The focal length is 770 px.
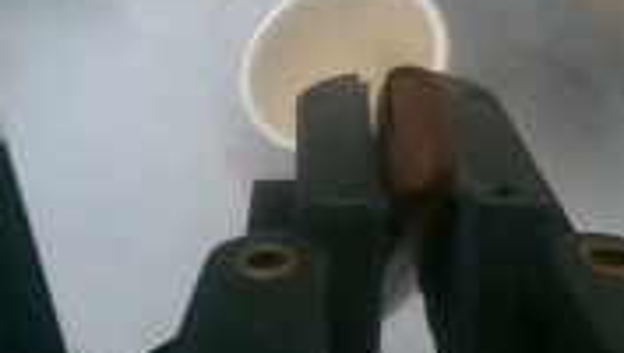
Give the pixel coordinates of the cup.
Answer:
[343, 58]

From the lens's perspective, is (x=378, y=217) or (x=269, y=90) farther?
(x=269, y=90)

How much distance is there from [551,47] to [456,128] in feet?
0.662

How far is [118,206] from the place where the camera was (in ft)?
1.031

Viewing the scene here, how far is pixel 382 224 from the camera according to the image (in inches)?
3.18

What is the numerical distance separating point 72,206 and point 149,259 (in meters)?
0.048

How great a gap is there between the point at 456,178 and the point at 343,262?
1.6cm

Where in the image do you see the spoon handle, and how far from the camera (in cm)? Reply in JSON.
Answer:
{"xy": [414, 135], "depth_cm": 9.3}

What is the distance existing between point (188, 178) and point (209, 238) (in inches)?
1.13

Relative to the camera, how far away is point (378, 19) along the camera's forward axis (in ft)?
0.795

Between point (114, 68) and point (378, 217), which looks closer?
point (378, 217)

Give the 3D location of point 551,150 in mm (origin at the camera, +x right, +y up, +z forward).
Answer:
(82, 9, 262)

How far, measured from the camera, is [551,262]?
0.072 meters

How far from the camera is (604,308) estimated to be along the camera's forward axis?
0.065m

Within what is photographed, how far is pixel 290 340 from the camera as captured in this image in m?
0.063

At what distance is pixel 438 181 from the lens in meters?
0.087

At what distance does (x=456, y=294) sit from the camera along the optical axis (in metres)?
0.084

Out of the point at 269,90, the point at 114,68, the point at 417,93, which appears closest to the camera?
the point at 417,93

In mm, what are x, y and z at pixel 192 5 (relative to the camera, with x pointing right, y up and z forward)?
(-55, 79, 348)
